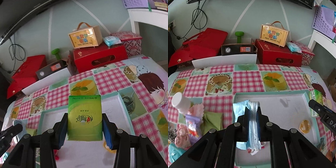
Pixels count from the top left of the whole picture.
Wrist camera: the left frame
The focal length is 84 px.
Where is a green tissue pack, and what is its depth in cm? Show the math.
Location: (84, 118)
Opposite edges: (68, 118), (102, 117)
Apparent span = sqrt((102 - 68)^2 + (118 - 117)^2) = 34 px
Actual span: about 4.3 cm
Depth = focal length * actual span / apparent span = 84 * 4.3 / 34 = 10.6 cm
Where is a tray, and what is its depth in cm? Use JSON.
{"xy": [118, 101], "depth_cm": 24.7}
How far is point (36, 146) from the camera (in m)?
0.06
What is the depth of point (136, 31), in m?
0.43
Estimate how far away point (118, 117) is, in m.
0.22
